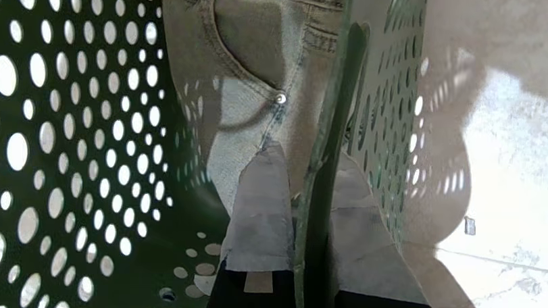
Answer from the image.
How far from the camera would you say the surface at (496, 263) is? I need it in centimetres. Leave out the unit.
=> 45
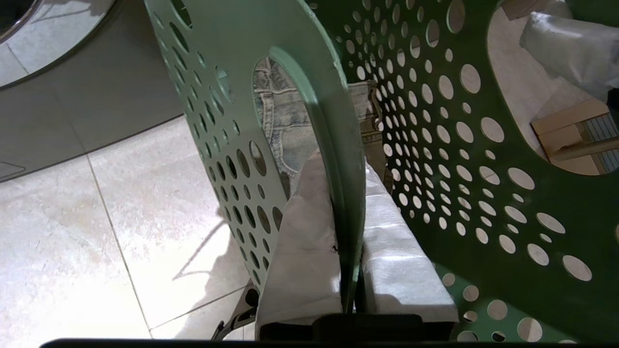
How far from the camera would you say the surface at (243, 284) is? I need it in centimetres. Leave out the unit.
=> 70
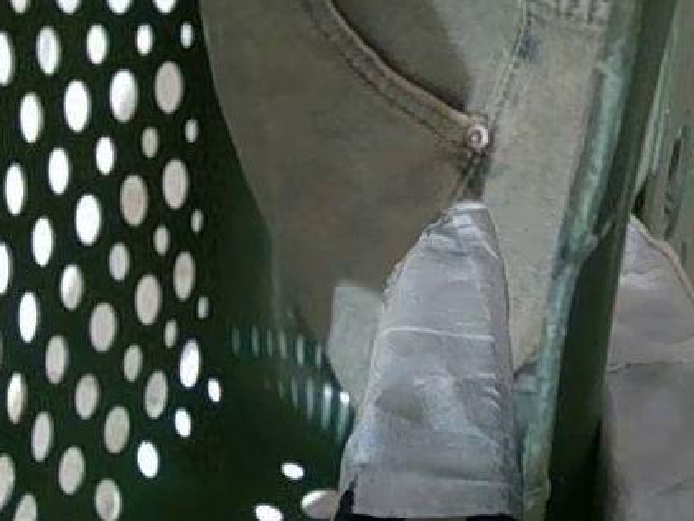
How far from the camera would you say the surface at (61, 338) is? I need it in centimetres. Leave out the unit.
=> 26
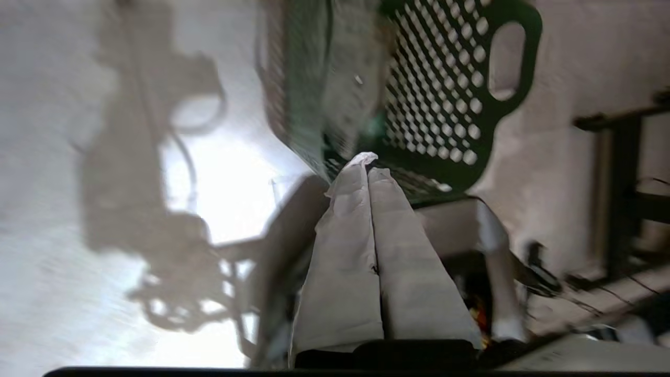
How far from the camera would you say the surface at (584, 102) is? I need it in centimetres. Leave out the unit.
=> 107
